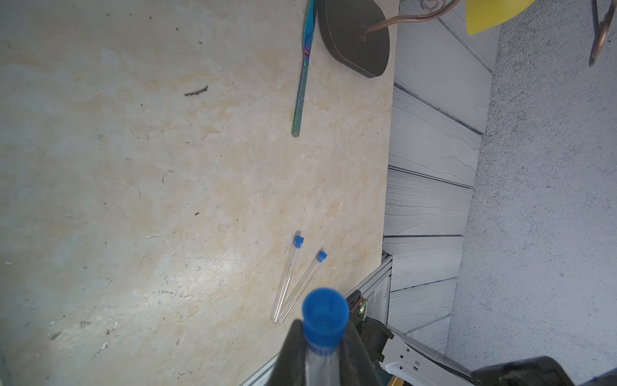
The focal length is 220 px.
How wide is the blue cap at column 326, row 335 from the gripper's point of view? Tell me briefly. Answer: Close to 1.5 cm.
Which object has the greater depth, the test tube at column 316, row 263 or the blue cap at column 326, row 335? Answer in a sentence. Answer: The test tube sits farther back.
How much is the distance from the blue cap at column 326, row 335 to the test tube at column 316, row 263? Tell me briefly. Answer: Roughly 41.4 cm in a straight line.
